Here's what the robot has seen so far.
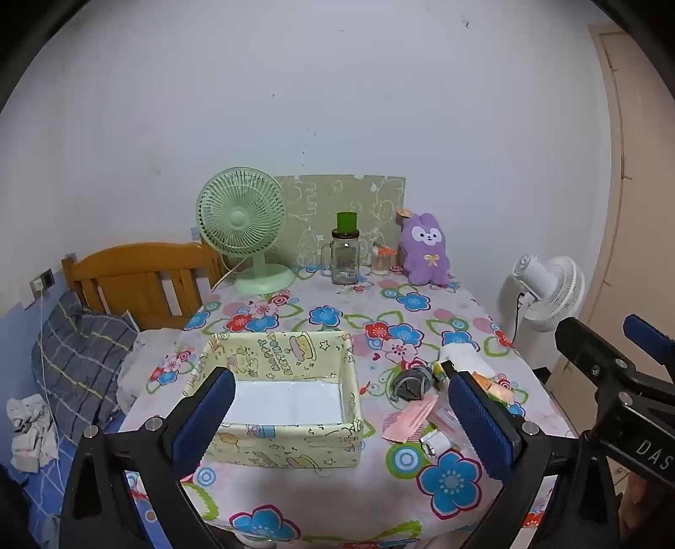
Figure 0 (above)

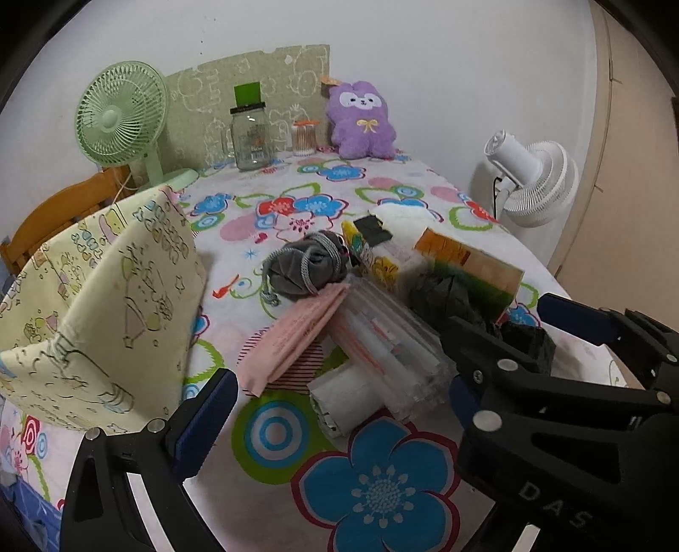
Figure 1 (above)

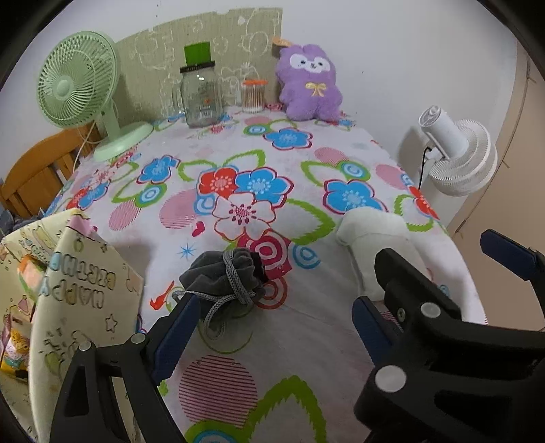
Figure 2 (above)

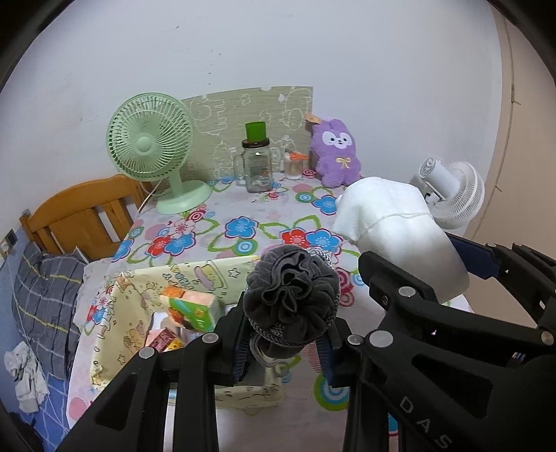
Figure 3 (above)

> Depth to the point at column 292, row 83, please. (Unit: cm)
49.5 cm.
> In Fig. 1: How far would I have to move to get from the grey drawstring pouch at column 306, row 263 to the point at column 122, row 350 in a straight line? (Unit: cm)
12.0 cm.
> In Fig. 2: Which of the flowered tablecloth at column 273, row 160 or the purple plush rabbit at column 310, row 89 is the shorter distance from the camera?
The flowered tablecloth.
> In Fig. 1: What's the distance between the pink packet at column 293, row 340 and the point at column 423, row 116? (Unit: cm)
68.5 cm.
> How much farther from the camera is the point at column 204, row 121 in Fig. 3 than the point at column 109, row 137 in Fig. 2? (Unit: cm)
19.5 cm.
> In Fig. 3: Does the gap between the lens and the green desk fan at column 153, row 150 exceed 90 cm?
No.
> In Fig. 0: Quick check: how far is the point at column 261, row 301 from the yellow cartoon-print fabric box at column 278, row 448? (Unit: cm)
43.4 cm.
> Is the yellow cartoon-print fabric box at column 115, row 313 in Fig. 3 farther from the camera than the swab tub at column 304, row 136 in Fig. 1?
No.
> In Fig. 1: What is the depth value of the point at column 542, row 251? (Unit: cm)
96.6 cm.
